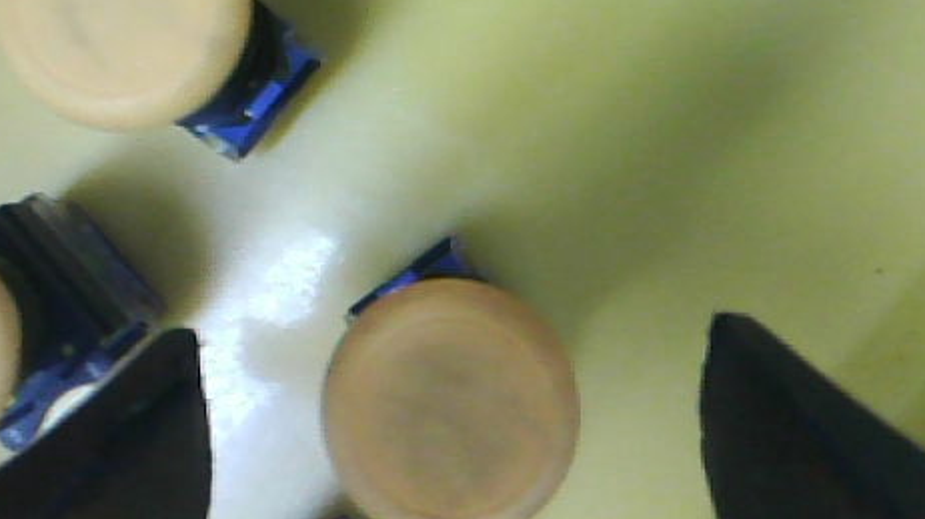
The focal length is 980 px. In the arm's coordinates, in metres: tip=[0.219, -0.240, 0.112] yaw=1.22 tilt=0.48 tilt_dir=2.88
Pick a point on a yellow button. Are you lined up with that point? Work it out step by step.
Yellow button: at (449, 391)
Where the gripper would land: (482, 374)
Offset right in the image ≈ -0.005 m
Offset up in the image ≈ -0.003 m
Image right, in the arm's axes = (cos(yaw), sin(yaw)) = (cos(1.22), sin(1.22)) = (0.344, 0.939)
Image up, in the arm's axes = (-sin(yaw), cos(yaw)) = (-0.939, 0.344)
Move = offset right * image right + offset up * image up = -0.005 * (0.344, 0.939) + (-0.003) * (-0.939, 0.344) = (0.001, -0.006) m
Goal = tip + move = (0.219, -0.240) + (0.001, -0.006) = (0.220, -0.246) m
Length of the move = sqrt(0.001^2 + (-0.006)^2) = 0.006 m
Lined up (within 0.02 m)? 0.006 < 0.02, so yes
